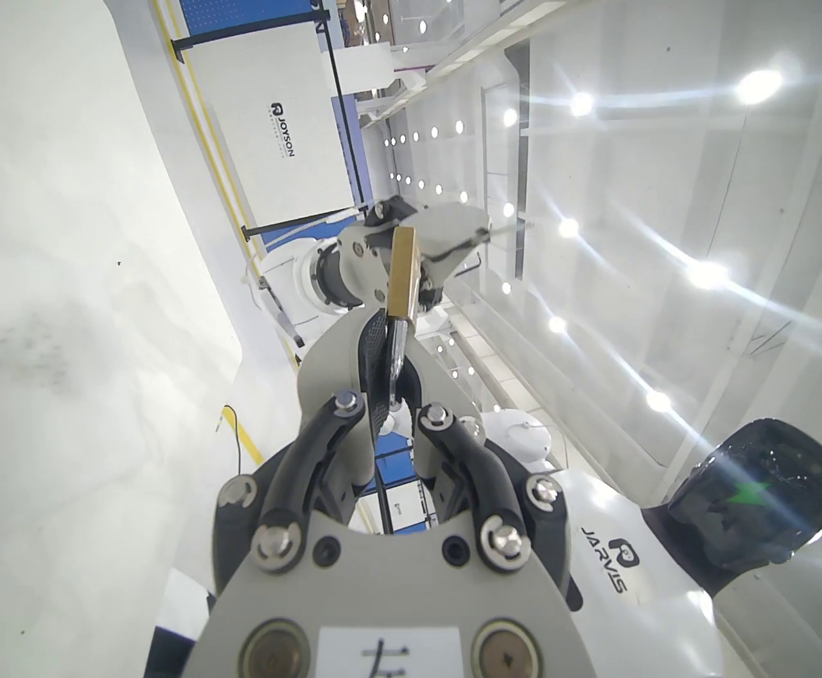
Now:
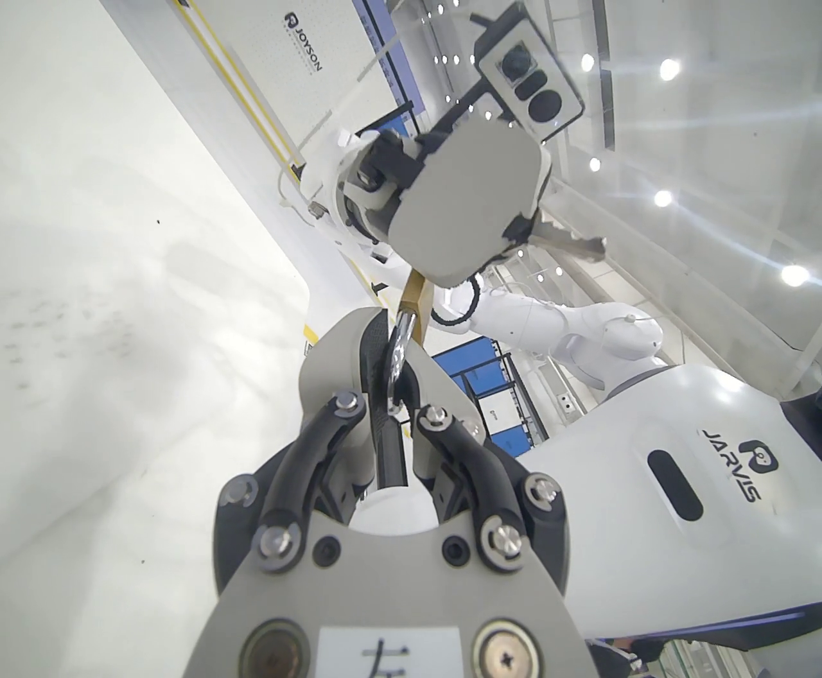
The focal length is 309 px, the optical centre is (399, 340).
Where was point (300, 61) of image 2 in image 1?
[276, 144]
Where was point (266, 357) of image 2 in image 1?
[188, 417]
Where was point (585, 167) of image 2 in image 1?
[499, 289]
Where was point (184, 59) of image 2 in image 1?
[164, 106]
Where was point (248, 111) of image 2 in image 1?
[212, 168]
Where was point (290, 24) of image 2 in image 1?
[275, 112]
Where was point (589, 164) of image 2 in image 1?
[502, 287]
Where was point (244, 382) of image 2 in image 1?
[161, 441]
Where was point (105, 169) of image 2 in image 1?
[86, 204]
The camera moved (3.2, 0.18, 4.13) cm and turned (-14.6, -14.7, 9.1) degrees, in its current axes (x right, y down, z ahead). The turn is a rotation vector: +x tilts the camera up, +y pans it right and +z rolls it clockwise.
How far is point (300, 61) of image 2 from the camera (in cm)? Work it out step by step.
Same point in image 1: (276, 144)
Lens distortion: too large to triangulate
Estimated depth ~ 226.8 cm
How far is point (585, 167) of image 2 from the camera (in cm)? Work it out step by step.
Same point in image 1: (499, 289)
Lens distortion: small
Without the rotation = (499, 289) rotated by (14.6, 14.7, -9.1) degrees = (593, 162)
Disparity in x = 593 - 585 = 8 px, too small to triangulate
Estimated depth ~ 739.6 cm
